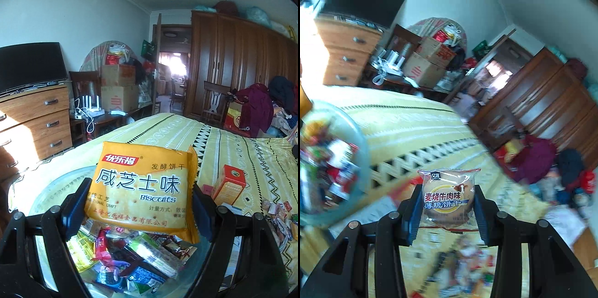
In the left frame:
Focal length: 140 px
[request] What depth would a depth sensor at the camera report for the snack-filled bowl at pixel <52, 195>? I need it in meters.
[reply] ~0.23 m
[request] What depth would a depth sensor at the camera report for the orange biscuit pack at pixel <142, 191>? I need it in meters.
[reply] ~0.09 m
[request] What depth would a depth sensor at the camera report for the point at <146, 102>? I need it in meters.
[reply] ~2.05 m
